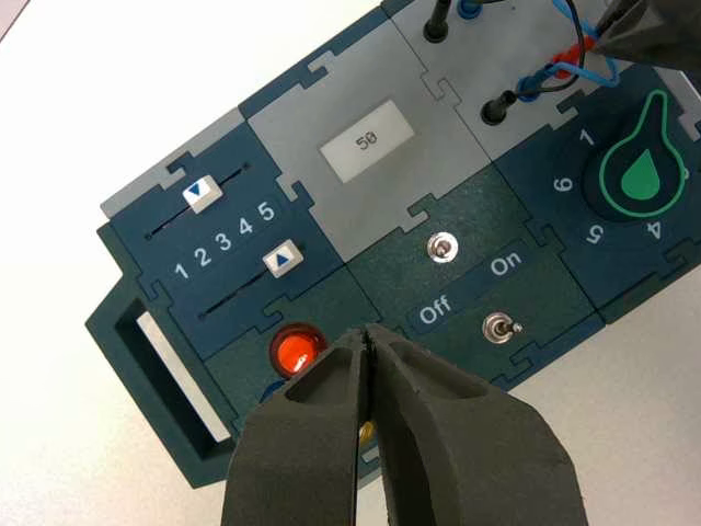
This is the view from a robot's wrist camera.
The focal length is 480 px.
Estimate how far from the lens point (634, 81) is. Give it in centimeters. 27.2
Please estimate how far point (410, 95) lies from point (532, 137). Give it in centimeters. 7.4
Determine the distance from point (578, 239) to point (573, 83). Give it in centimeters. 8.9
